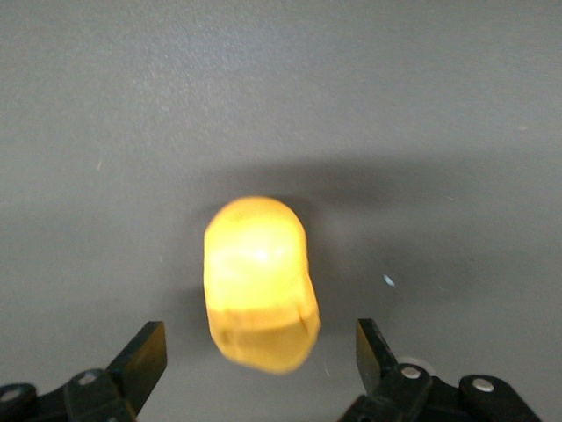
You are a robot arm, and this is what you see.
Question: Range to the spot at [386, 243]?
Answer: About 7.9 inches from the camera.

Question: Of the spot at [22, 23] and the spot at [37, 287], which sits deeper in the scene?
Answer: The spot at [37, 287], I'd say.

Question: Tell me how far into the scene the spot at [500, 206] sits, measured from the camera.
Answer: I'd estimate 7.8 inches.

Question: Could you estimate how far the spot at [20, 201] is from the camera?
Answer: Roughly 7.5 inches.

